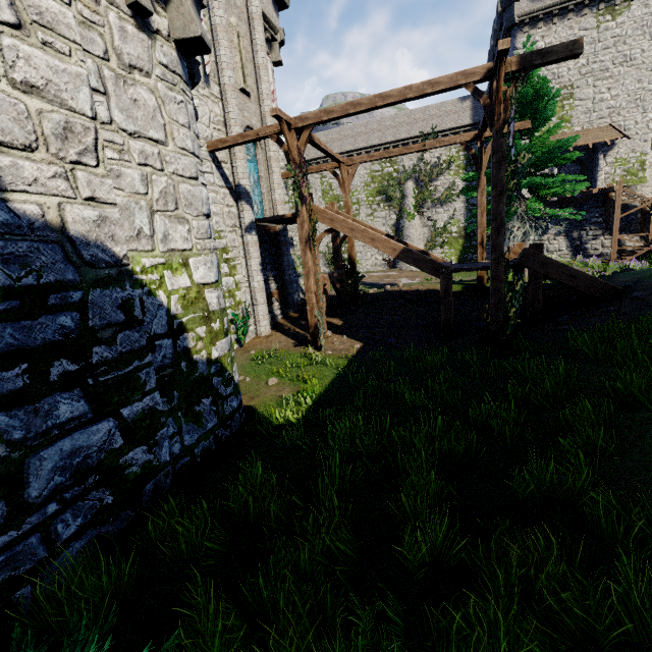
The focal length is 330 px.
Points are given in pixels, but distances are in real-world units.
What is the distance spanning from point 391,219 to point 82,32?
116 feet

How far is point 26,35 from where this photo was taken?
358 centimetres

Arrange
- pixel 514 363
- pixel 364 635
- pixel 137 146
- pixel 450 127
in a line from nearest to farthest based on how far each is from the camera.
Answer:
pixel 364 635 < pixel 137 146 < pixel 514 363 < pixel 450 127

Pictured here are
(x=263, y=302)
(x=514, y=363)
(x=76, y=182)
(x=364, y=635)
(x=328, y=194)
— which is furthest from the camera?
(x=328, y=194)

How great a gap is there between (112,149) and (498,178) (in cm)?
914

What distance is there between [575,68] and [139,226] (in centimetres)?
3707

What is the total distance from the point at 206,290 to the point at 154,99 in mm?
3096

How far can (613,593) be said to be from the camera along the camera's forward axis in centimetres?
269

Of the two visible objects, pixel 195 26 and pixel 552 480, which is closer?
pixel 552 480

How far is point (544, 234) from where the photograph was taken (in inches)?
1182

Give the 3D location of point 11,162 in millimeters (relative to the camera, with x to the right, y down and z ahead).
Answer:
(-3314, -1724, 3438)

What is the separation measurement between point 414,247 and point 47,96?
1286cm

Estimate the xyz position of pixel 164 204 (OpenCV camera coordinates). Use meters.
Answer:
(-2.60, -1.96, 5.26)

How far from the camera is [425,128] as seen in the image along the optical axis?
33.3 meters

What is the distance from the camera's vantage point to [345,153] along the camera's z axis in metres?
36.7

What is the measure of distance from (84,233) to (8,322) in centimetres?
135

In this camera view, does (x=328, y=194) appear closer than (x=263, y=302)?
No

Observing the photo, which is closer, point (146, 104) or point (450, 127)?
point (146, 104)

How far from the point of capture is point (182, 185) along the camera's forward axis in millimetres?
5625

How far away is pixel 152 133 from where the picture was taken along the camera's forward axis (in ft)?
16.6

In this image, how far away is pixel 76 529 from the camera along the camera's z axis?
397 cm

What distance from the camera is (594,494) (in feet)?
12.2

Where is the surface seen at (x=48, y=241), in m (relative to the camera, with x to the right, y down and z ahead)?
(-3.18, -0.96, 3.74)
